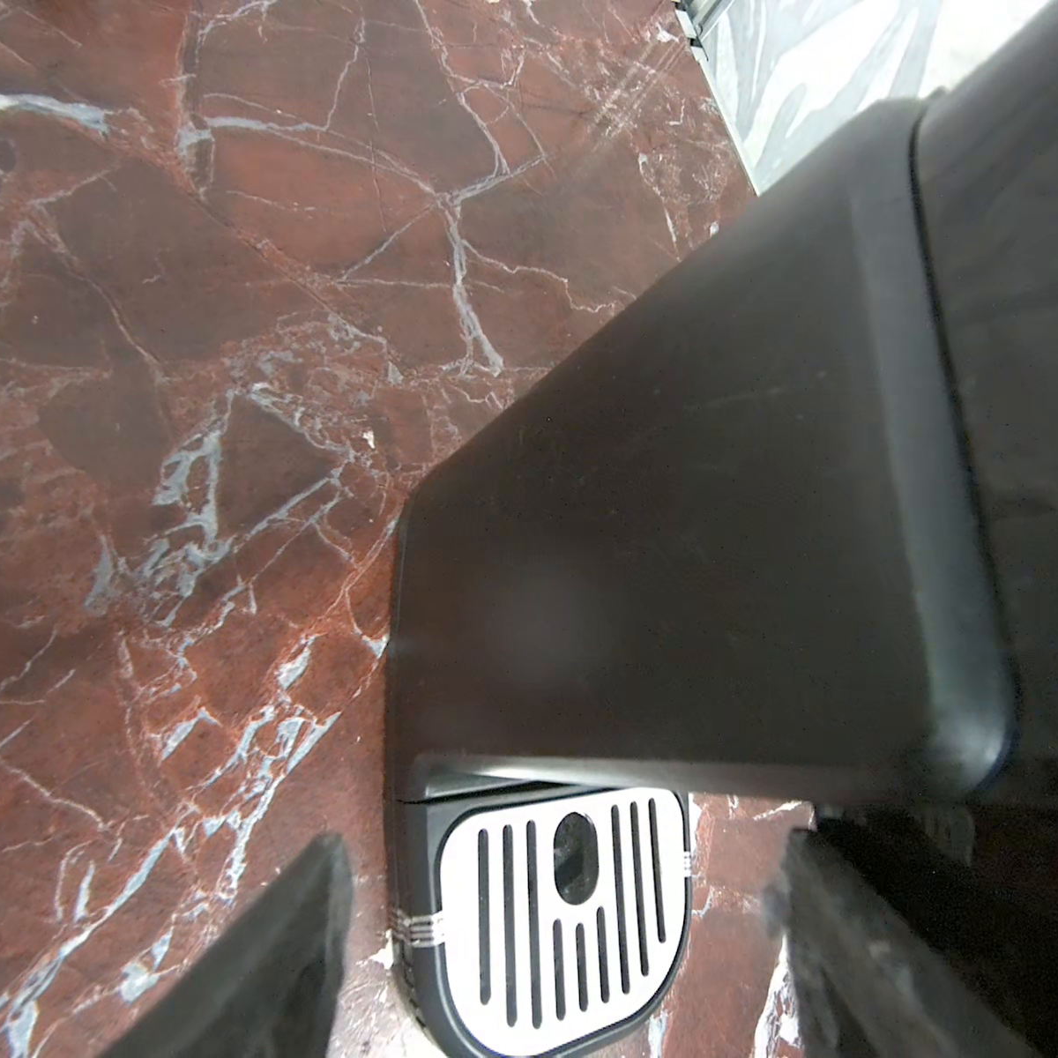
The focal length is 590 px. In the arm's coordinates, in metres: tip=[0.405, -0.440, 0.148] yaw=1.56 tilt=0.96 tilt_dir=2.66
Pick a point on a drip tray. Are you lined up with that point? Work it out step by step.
Drip tray: pixel (543, 949)
Going straight down, the gripper lands at: (352, 806)
Offset right in the image ≈ 0.047 m
Offset up in the image ≈ -0.034 m
Image right, in the arm's axes = (cos(yaw), sin(yaw)) = (cos(1.56), sin(1.56)) = (0.011, 1.000)
Image up, in the arm's axes = (-sin(yaw), cos(yaw)) = (-1.000, 0.011)
Move = offset right × image right + offset up × image up = 0.047 × (0.011, 1.000) + (-0.034) × (-1.000, 0.011) = (0.035, 0.047) m
Goal = tip + move = (0.405, -0.440) + (0.035, 0.047) = (0.440, -0.393) m
Distance to move = √(0.035² + 0.047²) = 0.059 m
Lined up (within 0.02 m)? 0.059 ≥ 0.02, so no
